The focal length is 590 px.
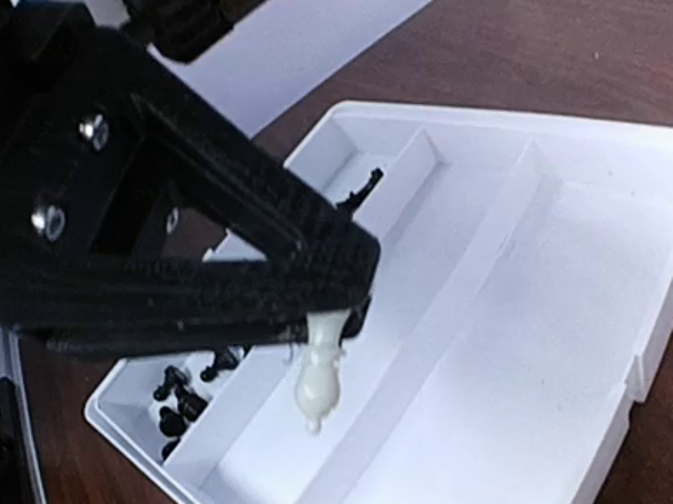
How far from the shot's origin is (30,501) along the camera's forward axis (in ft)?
1.124

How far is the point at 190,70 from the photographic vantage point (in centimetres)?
53.2

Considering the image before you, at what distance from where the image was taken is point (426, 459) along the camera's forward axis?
0.848 ft

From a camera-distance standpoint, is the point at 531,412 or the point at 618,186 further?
the point at 618,186

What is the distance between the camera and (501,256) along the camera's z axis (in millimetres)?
319

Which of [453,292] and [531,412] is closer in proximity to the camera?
[531,412]

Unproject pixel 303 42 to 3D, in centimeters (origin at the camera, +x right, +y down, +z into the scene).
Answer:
(-3.2, -21.9, 59.2)

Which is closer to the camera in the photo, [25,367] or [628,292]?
[628,292]

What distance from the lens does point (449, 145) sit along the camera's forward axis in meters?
0.376

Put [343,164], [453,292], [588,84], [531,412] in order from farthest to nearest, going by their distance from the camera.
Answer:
[343,164] > [588,84] > [453,292] > [531,412]

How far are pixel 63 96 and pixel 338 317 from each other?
0.239 feet

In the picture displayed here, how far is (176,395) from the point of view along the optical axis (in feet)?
1.131

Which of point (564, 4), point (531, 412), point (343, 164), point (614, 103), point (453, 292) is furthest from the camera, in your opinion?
point (564, 4)

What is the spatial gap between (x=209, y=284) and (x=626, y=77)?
0.375 metres

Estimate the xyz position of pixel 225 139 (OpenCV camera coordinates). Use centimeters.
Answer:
(-2.2, -2.3, 11.7)

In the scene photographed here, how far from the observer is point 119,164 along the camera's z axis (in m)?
0.119

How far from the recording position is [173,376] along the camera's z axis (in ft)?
1.158

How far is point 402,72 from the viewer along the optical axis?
510 mm

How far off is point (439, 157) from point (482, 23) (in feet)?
0.658

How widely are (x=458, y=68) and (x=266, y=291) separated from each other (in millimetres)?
411

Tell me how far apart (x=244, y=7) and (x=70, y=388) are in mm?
351

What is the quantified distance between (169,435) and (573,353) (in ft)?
0.749

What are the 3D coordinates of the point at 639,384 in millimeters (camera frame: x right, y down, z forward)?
(127, 54, 221)
